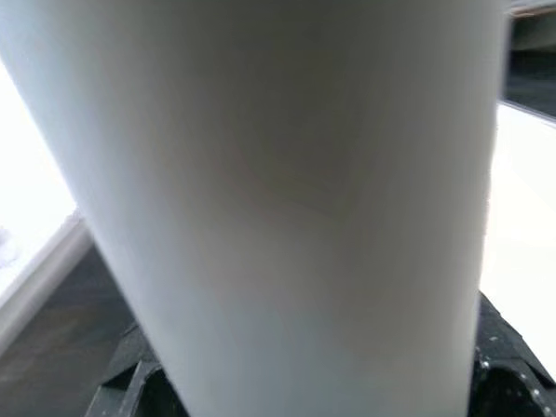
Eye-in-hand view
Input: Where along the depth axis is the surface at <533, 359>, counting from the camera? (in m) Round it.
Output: I'd estimate 0.06 m.
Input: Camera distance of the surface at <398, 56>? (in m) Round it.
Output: The camera is 0.04 m from the surface at <398, 56>.
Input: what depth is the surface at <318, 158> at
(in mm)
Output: Roughly 47 mm.
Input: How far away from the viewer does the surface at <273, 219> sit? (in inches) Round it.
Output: The surface at <273, 219> sits about 2 in away.
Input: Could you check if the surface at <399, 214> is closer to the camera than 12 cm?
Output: Yes
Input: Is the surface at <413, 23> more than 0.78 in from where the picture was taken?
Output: Yes
